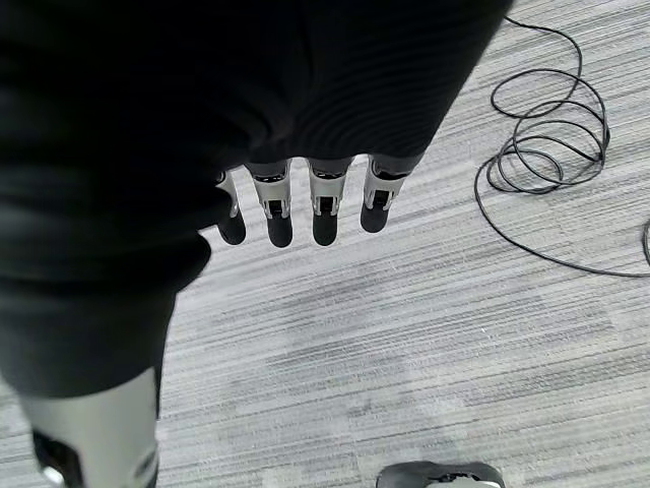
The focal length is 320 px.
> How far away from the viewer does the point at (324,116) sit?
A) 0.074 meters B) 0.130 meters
A
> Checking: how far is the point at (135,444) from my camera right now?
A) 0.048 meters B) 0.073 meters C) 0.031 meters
B
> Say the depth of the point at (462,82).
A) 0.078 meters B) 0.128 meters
A
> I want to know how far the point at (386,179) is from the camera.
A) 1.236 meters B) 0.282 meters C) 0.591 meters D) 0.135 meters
D
